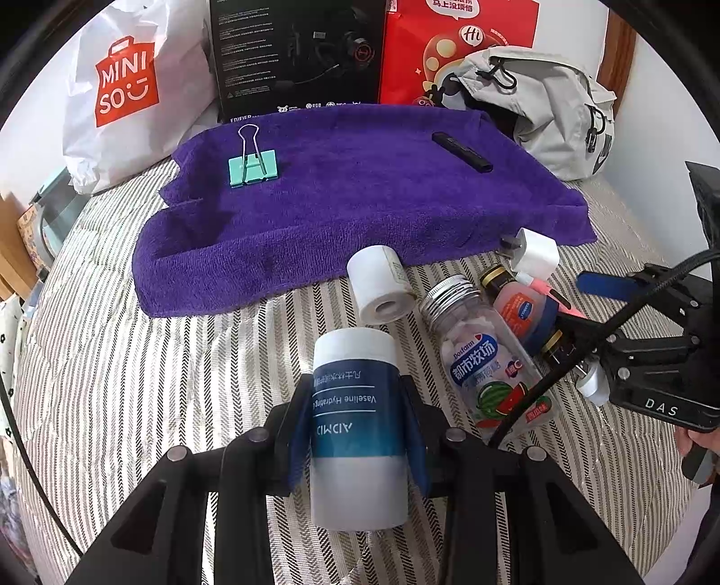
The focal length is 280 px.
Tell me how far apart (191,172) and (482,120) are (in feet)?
1.064

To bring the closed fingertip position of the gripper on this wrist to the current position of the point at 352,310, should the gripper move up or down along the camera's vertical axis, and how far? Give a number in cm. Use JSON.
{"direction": "up", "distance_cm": 3.5}

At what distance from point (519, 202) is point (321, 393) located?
0.791 feet

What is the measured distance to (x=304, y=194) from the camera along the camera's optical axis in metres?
0.194

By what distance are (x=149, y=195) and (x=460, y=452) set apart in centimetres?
33.4

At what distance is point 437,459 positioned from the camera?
67 millimetres

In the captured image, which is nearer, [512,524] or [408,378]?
[512,524]

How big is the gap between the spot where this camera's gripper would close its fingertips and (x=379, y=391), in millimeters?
42

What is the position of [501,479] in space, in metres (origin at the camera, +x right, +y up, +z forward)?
(0.042, -0.048, 0.061)

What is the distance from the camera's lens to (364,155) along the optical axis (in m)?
0.232

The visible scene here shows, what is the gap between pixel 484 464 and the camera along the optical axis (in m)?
0.061

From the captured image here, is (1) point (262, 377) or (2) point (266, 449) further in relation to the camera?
(1) point (262, 377)

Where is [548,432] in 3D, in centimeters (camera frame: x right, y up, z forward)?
(10.3, -6.4, 11.1)

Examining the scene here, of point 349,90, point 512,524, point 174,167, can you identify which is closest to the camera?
point 512,524

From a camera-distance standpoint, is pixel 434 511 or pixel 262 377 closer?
pixel 434 511

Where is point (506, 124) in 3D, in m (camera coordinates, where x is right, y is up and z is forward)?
(0.207, 0.256, 0.272)

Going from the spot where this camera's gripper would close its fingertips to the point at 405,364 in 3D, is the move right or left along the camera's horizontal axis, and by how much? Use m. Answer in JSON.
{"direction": "right", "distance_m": 0.025}

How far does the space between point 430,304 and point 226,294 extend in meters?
0.104

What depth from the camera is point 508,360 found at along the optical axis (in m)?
0.101

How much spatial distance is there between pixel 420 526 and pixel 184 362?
14.4 centimetres

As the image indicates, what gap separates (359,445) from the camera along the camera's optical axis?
0.079 meters

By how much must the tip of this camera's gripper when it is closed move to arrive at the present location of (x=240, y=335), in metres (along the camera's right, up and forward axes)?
(-0.061, 0.022, 0.008)

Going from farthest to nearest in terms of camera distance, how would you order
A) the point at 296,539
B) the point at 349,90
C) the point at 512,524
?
1. the point at 349,90
2. the point at 296,539
3. the point at 512,524

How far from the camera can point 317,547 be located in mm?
85

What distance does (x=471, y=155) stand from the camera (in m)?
0.233

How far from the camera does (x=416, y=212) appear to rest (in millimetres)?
138
